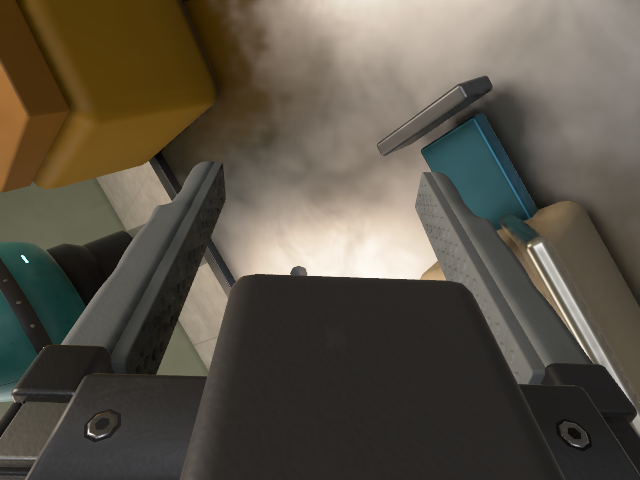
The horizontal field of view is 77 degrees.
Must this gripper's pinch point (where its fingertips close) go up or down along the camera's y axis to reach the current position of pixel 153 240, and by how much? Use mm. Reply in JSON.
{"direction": "down", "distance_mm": 23}

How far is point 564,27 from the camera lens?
170mm

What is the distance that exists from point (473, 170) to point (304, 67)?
140mm

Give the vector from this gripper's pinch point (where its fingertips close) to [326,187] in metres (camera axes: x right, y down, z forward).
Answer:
(0.004, -0.017, 0.136)

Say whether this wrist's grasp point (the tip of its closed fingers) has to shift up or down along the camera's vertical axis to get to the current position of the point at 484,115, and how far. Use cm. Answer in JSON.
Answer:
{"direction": "up", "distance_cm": 3.9}

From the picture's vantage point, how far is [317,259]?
0.345 meters

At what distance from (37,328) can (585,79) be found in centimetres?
55.4

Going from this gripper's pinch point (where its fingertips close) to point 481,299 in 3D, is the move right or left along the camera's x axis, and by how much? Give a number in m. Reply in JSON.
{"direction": "right", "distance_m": 0.042}

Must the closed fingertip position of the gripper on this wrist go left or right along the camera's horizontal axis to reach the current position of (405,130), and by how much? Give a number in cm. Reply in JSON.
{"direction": "right", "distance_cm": 4.1}

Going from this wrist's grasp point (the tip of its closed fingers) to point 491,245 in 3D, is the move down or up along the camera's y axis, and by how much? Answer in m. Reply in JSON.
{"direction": "down", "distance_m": 0.024}

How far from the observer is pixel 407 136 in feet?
0.648

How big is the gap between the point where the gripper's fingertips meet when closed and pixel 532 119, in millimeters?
110

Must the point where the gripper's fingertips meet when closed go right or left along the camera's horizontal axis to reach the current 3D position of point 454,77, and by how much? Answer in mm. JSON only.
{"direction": "right", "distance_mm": 69}

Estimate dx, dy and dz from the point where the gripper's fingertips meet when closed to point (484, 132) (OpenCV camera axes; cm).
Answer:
(7.8, -2.9, 2.4)

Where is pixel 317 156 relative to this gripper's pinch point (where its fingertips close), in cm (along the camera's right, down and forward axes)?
(-0.3, -3.9, 12.9)

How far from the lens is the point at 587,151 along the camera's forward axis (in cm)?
18.2

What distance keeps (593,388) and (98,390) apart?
0.087m

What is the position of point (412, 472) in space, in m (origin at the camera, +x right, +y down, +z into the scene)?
(0.007, 0.018, 0.031)

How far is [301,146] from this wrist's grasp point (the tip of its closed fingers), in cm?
14.5

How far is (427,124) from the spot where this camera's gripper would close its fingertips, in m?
0.063
